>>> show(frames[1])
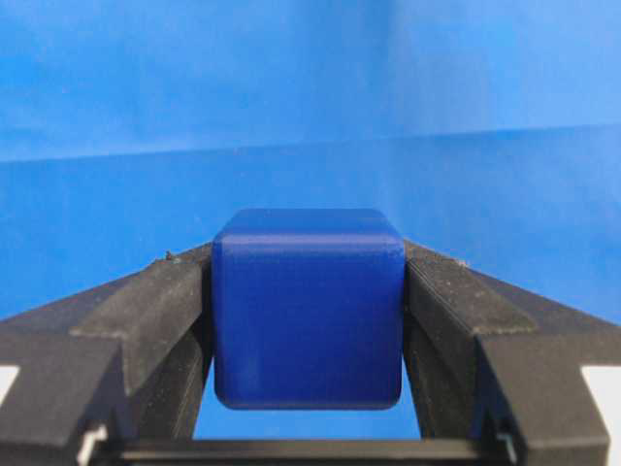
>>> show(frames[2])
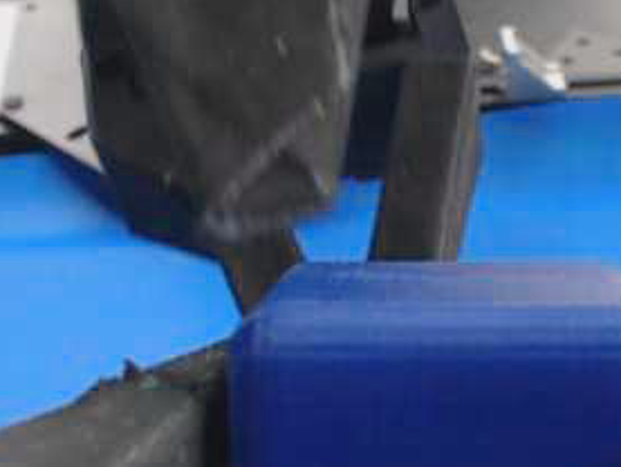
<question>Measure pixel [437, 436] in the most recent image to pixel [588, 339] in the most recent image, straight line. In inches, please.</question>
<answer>0.7 inches.</answer>
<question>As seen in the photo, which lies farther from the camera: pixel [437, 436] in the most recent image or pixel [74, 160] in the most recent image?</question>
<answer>Pixel [74, 160] in the most recent image.</answer>
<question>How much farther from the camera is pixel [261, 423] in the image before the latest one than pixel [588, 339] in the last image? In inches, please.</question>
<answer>9.0 inches.</answer>
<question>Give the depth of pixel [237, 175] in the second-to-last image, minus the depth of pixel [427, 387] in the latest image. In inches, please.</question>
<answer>8.8 inches.</answer>
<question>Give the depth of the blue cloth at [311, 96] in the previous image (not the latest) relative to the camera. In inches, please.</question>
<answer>14.3 inches.</answer>
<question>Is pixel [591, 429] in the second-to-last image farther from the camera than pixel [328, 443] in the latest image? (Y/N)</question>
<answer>N.</answer>
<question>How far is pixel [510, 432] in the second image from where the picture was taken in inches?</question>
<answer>5.6 inches.</answer>
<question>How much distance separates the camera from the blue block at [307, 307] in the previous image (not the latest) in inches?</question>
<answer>5.3 inches.</answer>
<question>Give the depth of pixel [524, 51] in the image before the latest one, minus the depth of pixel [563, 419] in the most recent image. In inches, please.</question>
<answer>8.9 inches.</answer>
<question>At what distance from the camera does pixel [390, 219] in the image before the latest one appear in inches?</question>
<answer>14.5 inches.</answer>
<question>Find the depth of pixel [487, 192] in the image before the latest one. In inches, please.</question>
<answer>14.5 inches.</answer>
